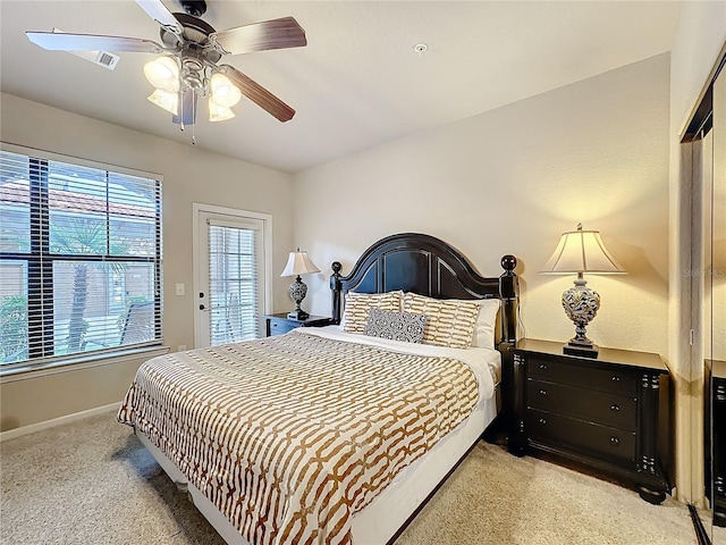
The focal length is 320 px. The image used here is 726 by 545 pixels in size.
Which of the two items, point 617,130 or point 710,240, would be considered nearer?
point 710,240

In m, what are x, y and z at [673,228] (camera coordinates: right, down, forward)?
(1.94, -0.27, 2.03)

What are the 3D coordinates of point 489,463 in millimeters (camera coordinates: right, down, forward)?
(862, 1303, 2203)

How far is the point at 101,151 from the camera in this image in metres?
3.07

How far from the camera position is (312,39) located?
6.55 ft

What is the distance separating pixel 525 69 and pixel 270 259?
3.51 meters

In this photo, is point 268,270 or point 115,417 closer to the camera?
point 115,417

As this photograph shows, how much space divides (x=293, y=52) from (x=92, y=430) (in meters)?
3.34

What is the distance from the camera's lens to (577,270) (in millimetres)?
2113

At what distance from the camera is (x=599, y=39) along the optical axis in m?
2.00

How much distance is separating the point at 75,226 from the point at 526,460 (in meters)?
4.21

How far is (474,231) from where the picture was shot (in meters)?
3.00

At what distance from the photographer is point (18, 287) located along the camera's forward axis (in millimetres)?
2674

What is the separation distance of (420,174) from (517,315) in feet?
5.50

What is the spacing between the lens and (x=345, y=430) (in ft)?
4.04

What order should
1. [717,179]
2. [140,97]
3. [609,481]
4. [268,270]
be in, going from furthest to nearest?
[268,270] > [140,97] > [609,481] > [717,179]

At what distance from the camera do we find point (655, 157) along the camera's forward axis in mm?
2188

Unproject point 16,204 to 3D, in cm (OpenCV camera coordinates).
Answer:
(-285, -56, 266)

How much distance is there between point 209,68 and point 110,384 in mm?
3006

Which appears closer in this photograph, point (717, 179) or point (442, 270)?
point (717, 179)

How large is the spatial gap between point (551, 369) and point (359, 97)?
251 cm

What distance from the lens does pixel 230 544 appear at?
4.49 ft

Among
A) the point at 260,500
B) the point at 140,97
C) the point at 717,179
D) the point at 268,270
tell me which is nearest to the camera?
the point at 260,500
